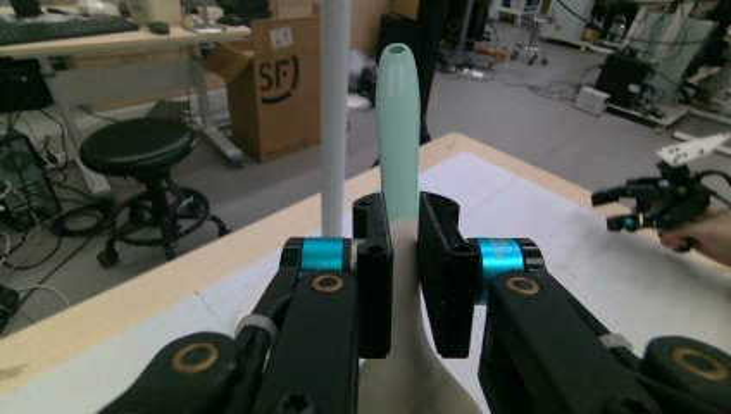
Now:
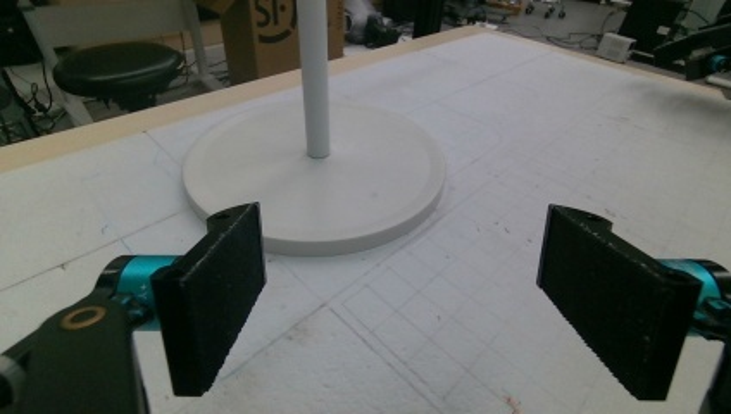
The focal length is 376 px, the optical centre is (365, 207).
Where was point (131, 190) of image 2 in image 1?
hidden
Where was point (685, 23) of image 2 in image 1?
[653, 83]
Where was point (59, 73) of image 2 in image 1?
[84, 152]
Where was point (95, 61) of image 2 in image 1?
[117, 140]
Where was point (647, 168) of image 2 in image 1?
hidden
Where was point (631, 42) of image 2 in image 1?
[606, 97]
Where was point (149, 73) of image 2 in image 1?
[166, 153]
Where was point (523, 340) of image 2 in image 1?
out of view
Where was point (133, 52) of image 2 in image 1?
[151, 130]
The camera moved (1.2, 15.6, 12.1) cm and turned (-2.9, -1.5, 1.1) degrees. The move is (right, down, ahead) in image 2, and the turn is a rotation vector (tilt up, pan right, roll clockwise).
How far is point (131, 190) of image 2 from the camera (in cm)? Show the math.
In image 1: hidden, so can't triangulate
Depth ≈ 27.7 cm
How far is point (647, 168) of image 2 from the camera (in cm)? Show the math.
In image 1: hidden, so can't triangulate
Depth ≈ 34.8 cm
